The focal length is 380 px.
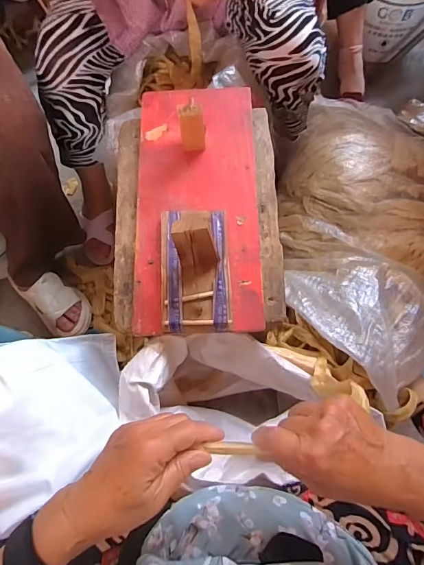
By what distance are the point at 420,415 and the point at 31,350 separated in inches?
23.91

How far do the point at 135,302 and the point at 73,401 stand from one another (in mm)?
140

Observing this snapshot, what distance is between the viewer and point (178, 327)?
0.465 metres

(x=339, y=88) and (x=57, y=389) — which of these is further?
(x=339, y=88)

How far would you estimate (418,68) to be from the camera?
111.1 centimetres

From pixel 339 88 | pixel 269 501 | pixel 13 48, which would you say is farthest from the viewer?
pixel 13 48

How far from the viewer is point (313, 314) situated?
635 mm

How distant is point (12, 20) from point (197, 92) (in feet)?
3.094

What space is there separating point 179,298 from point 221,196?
0.166 m

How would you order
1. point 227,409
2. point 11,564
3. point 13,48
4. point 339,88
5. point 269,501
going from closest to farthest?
point 11,564, point 269,501, point 227,409, point 339,88, point 13,48

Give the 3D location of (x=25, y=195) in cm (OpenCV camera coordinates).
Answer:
(-33.7, -15.8, 69.3)

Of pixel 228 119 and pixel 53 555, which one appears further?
pixel 228 119

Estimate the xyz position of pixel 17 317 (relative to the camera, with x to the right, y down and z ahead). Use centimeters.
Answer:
(-47.1, 8.6, 93.1)

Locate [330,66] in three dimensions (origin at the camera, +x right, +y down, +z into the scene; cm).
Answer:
(32.1, -58.5, 104.3)

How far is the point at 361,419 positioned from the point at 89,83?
67.3cm

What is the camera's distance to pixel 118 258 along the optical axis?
1.735 feet

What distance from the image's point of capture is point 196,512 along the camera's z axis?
42.5 centimetres

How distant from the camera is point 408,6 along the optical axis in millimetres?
949

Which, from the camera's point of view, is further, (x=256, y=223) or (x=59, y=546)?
(x=256, y=223)

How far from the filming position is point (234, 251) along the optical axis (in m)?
0.512

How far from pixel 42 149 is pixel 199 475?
583mm

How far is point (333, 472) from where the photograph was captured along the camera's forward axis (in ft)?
1.016

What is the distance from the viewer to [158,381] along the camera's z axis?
1.557 feet
